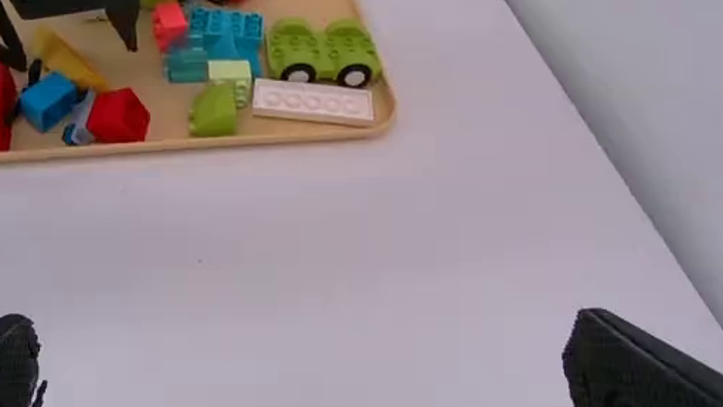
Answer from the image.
The block at (x=277, y=98) lies roughly 0.355 m from the fingertips.
